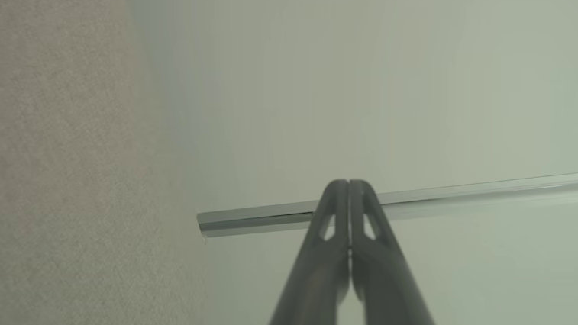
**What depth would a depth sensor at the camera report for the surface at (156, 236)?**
33.7cm

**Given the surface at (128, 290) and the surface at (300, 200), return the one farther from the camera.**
the surface at (300, 200)

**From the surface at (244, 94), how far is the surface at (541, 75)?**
54.9cm

